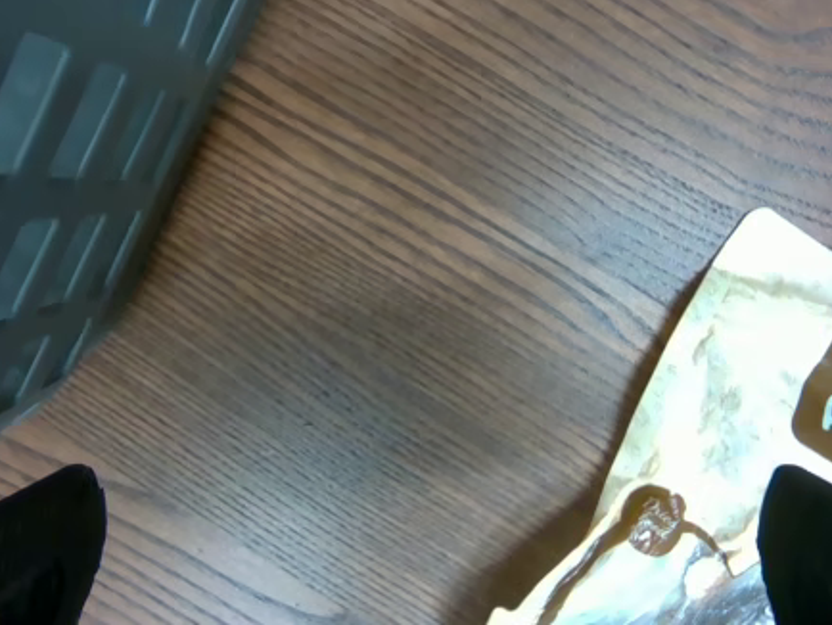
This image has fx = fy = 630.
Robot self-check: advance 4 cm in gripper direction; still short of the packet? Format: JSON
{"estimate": true}
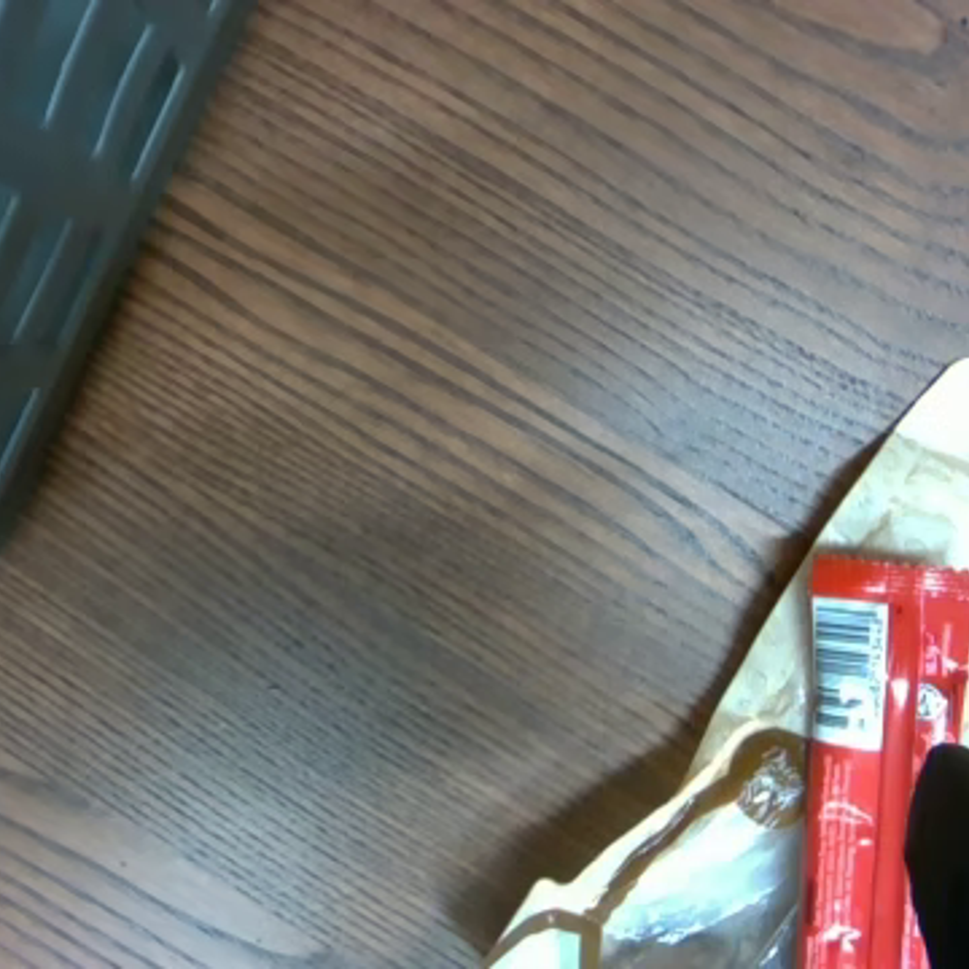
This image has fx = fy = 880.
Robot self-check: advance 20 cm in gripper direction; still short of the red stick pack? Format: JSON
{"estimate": false}
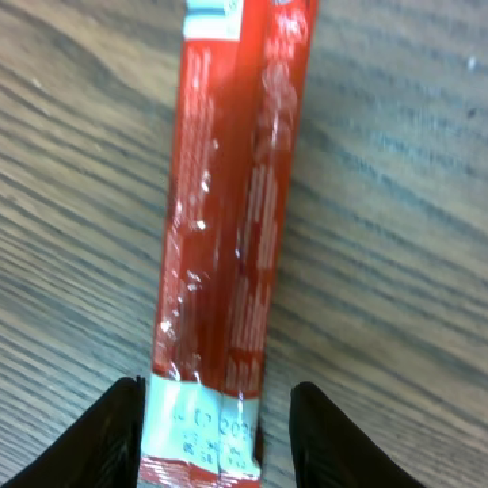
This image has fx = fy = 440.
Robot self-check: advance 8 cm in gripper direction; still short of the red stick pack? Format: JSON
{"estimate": false}
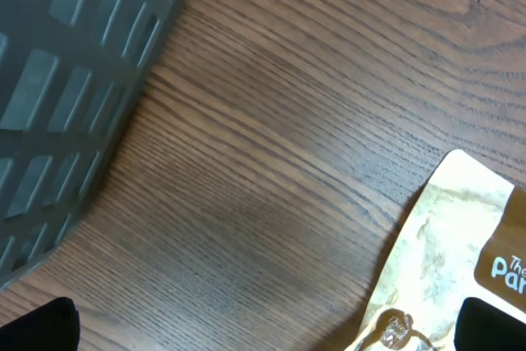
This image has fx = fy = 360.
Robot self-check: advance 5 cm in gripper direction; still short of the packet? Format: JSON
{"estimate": true}
